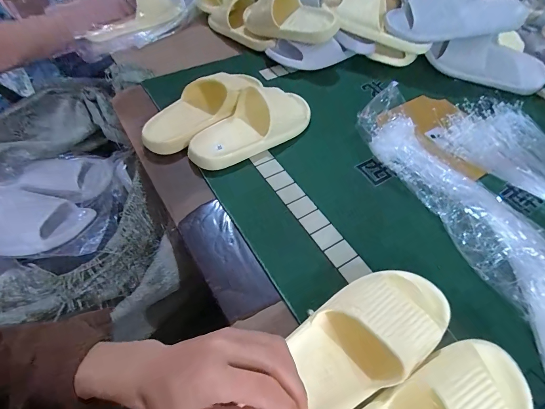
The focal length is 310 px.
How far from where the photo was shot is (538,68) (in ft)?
2.180

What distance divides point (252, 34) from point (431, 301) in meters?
0.714

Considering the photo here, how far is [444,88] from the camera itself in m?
0.763

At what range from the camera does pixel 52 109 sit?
2.407ft

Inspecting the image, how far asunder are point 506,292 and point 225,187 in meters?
0.414

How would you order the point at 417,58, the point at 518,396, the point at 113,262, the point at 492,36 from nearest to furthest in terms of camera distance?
the point at 518,396 → the point at 113,262 → the point at 492,36 → the point at 417,58

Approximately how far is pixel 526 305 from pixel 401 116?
0.335 meters

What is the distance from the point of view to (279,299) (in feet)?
1.262

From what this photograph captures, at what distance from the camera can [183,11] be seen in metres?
0.808

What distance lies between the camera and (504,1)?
61.1 centimetres

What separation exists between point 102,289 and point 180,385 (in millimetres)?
311

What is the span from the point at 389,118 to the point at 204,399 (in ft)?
1.628

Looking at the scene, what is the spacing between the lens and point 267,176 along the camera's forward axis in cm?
50.8

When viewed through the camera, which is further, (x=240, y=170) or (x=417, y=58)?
(x=417, y=58)

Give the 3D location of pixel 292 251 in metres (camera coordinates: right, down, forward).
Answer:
(0.028, 0.067, 0.436)

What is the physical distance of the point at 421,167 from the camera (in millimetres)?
500

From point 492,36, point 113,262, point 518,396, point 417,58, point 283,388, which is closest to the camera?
point 283,388

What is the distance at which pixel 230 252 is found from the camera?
42.6cm

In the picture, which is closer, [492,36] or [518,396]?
[518,396]

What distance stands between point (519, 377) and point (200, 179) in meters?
0.470

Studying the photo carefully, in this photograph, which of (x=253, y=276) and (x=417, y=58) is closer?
(x=253, y=276)

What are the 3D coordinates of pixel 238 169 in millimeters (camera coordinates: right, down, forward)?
(-57, -58, 509)

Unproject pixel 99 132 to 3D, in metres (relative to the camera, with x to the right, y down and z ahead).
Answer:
(-0.434, -0.179, 0.769)
